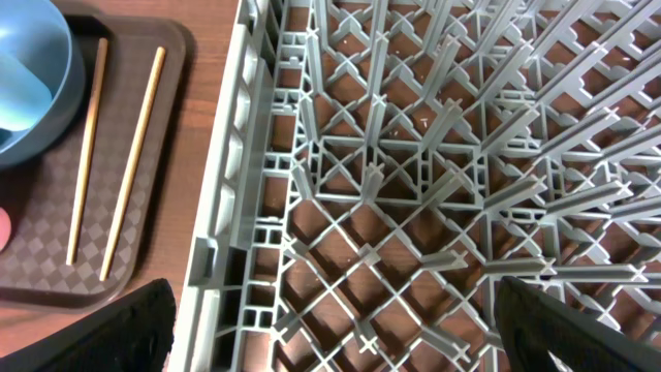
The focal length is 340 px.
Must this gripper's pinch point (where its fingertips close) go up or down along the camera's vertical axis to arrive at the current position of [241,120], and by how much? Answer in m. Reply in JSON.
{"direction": "up", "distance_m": 0.085}

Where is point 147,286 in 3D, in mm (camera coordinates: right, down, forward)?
(-49, 28, 91)

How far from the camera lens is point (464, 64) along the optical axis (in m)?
0.326

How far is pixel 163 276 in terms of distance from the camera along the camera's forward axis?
0.980 feet

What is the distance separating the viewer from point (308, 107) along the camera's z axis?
0.250m

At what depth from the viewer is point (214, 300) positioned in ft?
0.745

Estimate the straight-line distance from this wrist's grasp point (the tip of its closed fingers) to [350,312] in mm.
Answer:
196

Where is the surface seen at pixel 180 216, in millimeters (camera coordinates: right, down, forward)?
(-138, 30, 313)

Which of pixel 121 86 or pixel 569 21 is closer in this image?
pixel 569 21

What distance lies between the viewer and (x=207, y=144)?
0.331 m

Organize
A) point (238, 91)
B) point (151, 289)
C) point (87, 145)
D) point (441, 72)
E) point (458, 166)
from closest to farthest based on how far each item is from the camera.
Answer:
point (151, 289) < point (238, 91) < point (441, 72) < point (458, 166) < point (87, 145)

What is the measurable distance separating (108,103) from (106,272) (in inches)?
6.76

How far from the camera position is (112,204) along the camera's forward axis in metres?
0.316

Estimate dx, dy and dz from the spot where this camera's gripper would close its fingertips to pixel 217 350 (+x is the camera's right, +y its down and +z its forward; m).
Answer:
(-0.080, 0.086, 0.147)

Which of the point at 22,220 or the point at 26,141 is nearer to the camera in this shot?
the point at 26,141

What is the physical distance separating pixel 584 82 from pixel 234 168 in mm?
344

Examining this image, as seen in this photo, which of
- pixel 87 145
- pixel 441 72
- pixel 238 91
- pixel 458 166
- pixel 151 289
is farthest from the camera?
pixel 87 145

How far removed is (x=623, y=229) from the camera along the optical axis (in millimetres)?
285

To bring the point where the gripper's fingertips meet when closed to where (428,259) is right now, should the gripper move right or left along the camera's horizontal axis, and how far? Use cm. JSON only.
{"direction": "right", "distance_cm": 8.3}

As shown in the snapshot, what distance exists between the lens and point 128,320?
0.260 feet

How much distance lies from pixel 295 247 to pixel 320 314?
6.1 centimetres

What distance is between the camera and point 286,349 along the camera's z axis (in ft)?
0.909

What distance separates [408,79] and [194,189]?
233mm

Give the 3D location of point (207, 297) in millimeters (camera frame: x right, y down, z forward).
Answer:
(-80, 75, 222)

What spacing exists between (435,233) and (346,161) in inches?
3.98

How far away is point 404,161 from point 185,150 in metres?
0.212
